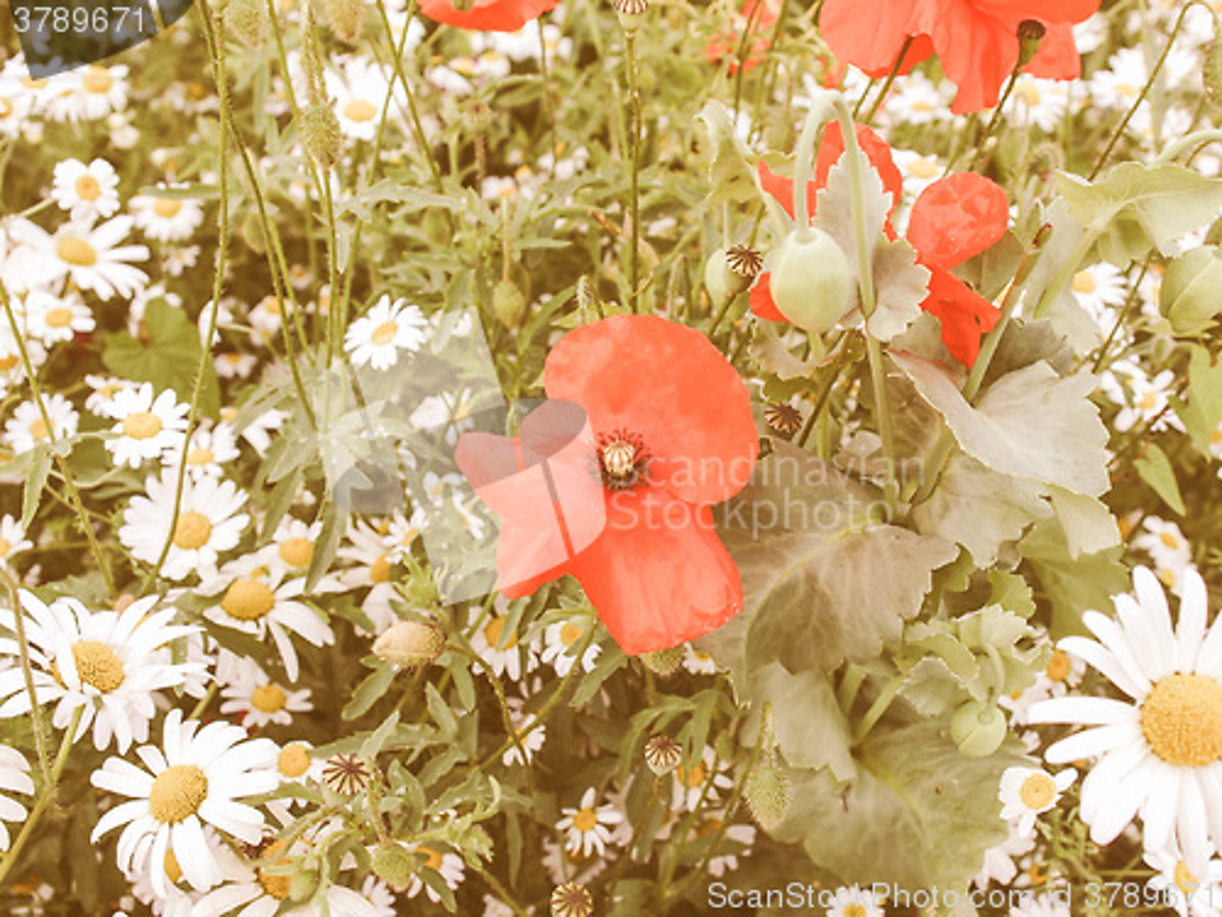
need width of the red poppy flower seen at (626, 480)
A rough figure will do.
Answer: 8 centimeters
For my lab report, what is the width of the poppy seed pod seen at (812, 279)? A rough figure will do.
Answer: 2 centimeters
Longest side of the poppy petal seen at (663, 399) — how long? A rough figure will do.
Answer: 5 centimeters
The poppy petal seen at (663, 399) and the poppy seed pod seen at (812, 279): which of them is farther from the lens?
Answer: the poppy petal
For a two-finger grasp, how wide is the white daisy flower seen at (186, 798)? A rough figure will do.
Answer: 5 centimeters
